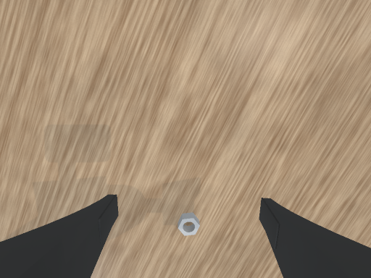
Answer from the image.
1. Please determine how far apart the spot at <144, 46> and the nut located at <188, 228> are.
7.1 inches
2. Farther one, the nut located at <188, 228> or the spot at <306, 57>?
The nut located at <188, 228>
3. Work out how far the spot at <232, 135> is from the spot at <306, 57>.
3.7 inches
